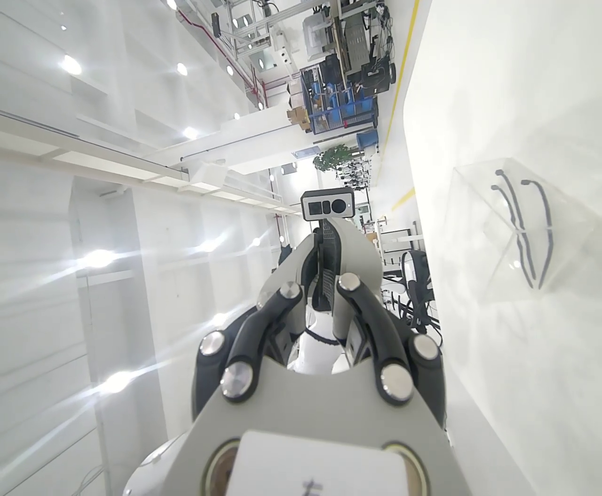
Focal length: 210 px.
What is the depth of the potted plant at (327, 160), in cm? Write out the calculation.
Physical span ~ 109.9 cm
Edges: (315, 166), (350, 150)
Apparent span = sqrt((350 - 315)**2 + (166 - 150)**2) = 38 px
Distance from the camera = focal length * physical span / apparent span = 210 * 109.9 / 38 = 607.3 cm
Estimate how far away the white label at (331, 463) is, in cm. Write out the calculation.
Physical span ~ 3.6 cm
Edges: (234, 463), (404, 463)
Apparent span = 404 - 234 = 170 px
Distance from the camera = focal length * physical span / apparent span = 210 * 3.6 / 170 = 4.4 cm
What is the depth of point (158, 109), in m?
4.335
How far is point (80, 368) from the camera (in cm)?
320.0
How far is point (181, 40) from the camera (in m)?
4.749
